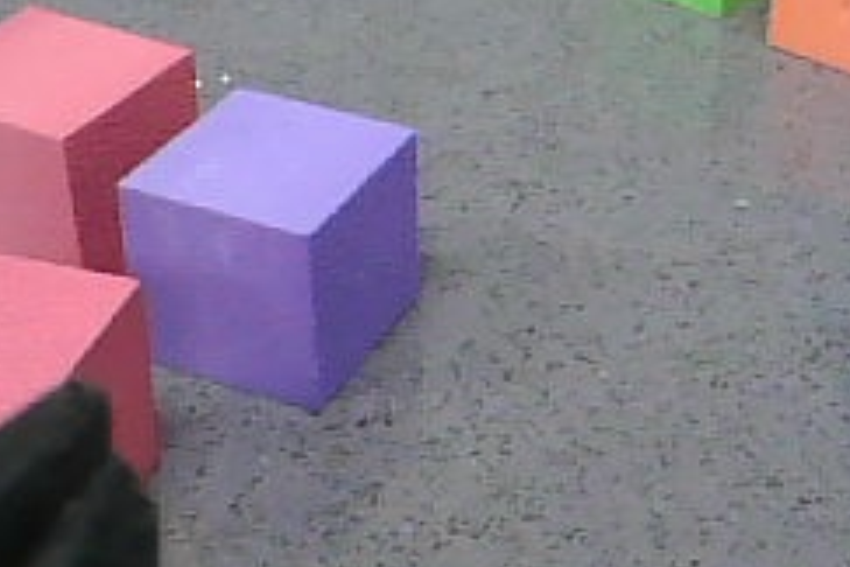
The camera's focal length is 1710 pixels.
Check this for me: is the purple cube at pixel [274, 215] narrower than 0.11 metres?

Yes.

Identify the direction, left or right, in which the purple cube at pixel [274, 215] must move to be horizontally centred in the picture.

right

